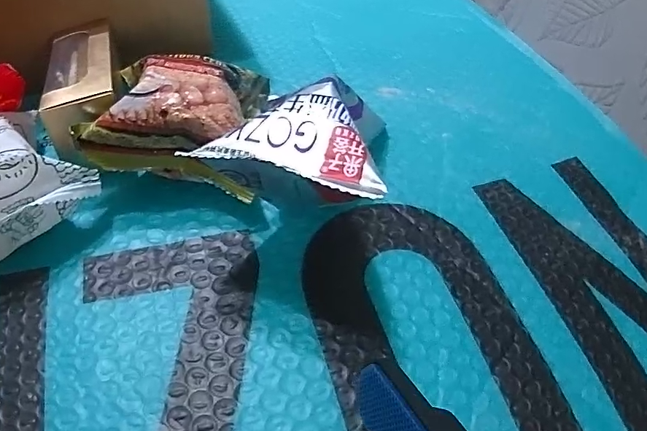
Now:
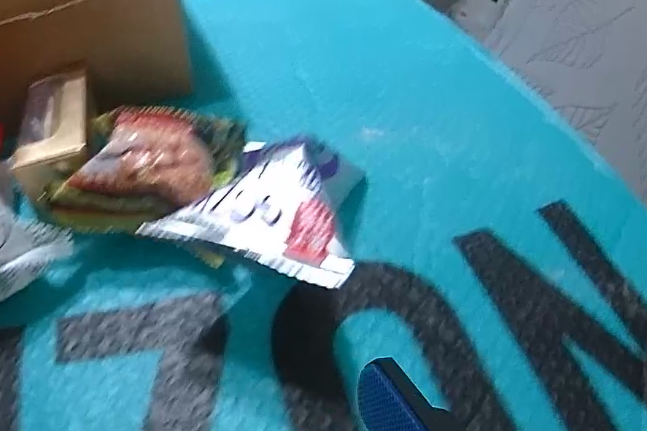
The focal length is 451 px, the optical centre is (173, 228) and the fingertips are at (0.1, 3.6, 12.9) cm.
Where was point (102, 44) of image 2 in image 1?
[125, 2]
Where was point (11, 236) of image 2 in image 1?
[39, 173]
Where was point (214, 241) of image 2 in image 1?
[248, 170]
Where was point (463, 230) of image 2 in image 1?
[483, 179]
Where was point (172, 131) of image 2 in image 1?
[200, 74]
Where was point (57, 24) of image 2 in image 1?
out of view
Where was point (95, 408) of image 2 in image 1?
[124, 345]
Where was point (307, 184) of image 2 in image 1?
[337, 116]
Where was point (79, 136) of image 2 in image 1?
[105, 81]
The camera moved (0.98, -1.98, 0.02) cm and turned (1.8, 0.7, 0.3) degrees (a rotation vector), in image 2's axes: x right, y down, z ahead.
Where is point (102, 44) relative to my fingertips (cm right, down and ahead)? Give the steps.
In image 1: (125, 2)
Lens distortion: too large to triangulate
Estimated depth: about 26.0 cm
Right of the camera: about -4.4 cm
Down from the camera: about -11.4 cm
Offset = (right, down, depth) - fingertips = (-4.4, -11.4, 26.0) - (0.1, 3.6, 12.9) = (-4.5, -15.0, 13.1) cm
Between the fingers? no
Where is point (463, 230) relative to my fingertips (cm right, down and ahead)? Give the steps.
In image 1: (483, 179)
Lens distortion: too large to triangulate
Estimated depth: about 18.5 cm
Right of the camera: about 14.0 cm
Down from the camera: about 0.1 cm
Offset = (right, down, depth) - fingertips = (14.0, 0.1, 18.5) - (0.1, 3.6, 12.9) = (13.9, -3.5, 5.6) cm
Between the fingers? no
